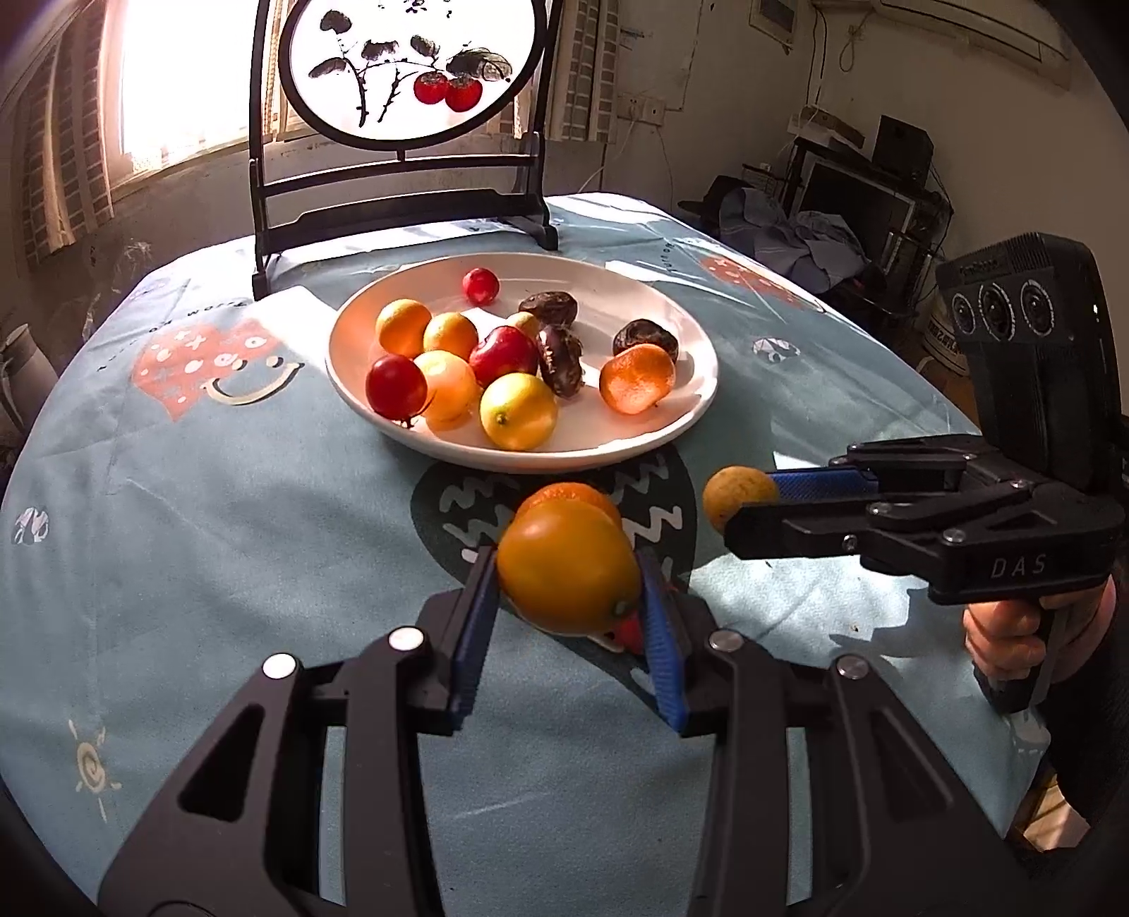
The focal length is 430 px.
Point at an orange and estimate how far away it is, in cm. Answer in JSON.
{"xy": [570, 578], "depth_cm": 10.3}
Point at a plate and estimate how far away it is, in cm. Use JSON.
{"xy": [598, 428], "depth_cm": 24.6}
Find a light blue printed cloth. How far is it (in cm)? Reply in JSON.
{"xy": [202, 513], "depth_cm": 16.5}
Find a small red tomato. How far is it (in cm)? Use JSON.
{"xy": [480, 284], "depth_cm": 32.8}
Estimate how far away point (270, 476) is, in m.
0.192
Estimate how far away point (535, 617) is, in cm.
10.7
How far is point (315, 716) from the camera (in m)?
0.061
